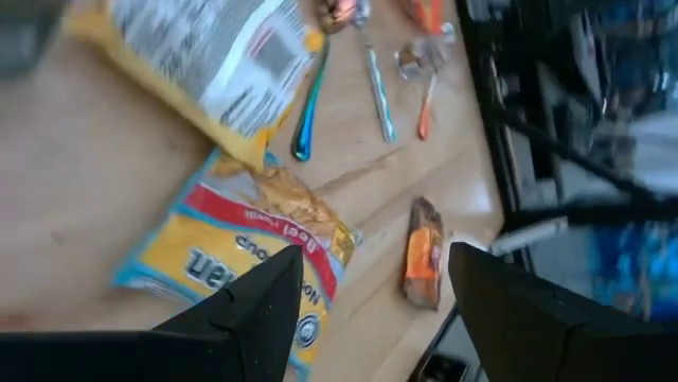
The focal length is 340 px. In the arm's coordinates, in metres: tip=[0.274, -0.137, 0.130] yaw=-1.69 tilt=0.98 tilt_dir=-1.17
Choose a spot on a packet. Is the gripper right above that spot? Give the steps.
Packet: at (244, 255)
Spot straight below the gripper: (190, 241)
Error right in the picture ≈ 0.027 m
Error up in the picture ≈ -0.009 m
Picture right, in the arm's axes = (cos(yaw), sin(yaw)) = (cos(-1.69), sin(-1.69)) = (-0.119, -0.993)
Picture up, in the arm's axes = (-sin(yaw), cos(yaw)) = (0.993, -0.119)
Move = error right * picture right + error up * picture up = 0.027 * (-0.119, -0.993) + (-0.009) * (0.993, -0.119) = (-0.012, -0.026) m
New position = tip + move = (0.274, -0.137) + (-0.012, -0.026) = (0.262, -0.163) m
Length of the move = sqrt((-0.012)^2 + (-0.026)^2) = 0.029 m
Lined up (within 0.02 m)? 0.029 >= 0.02, so no
